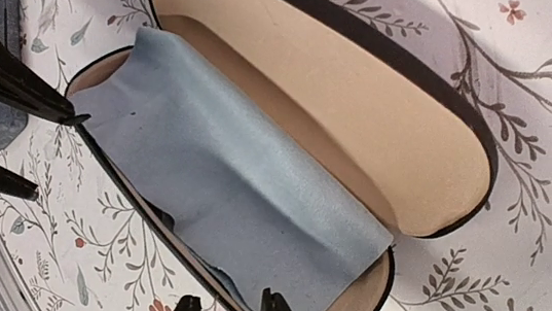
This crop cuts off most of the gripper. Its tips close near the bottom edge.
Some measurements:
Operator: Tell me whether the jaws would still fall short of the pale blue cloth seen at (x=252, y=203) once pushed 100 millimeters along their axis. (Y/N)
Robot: N
